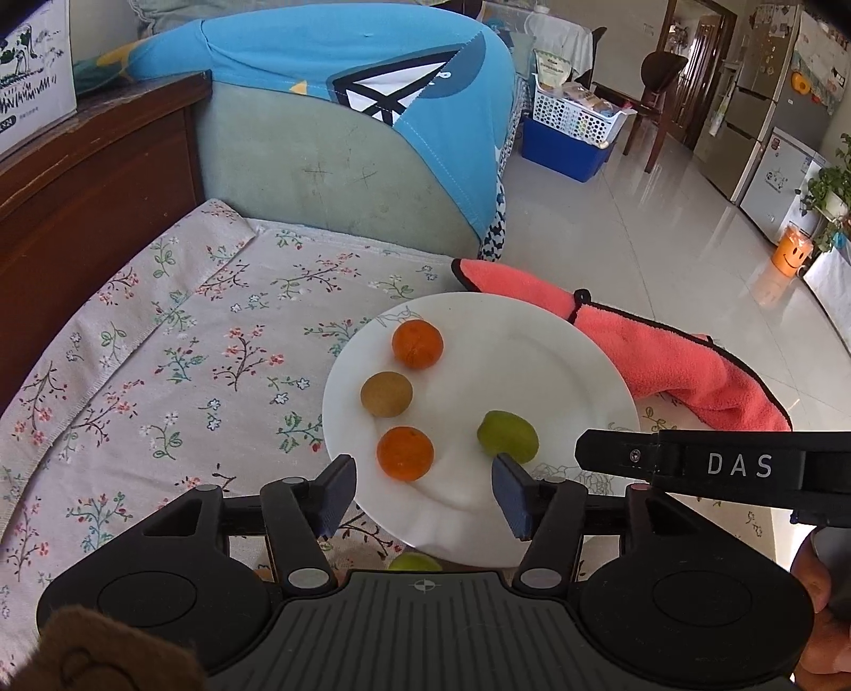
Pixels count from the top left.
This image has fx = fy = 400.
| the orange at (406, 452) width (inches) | 1.2 |
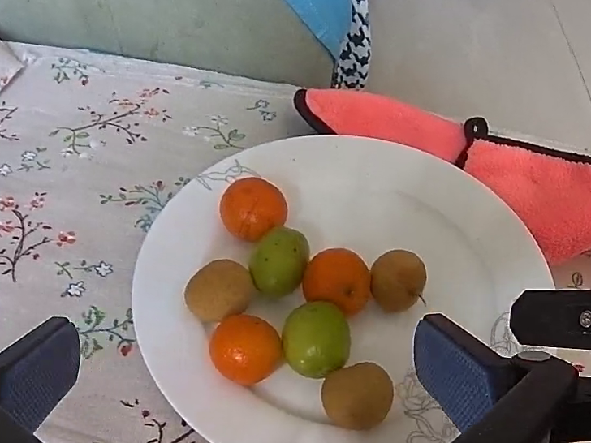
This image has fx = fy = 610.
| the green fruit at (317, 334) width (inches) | 1.1 |
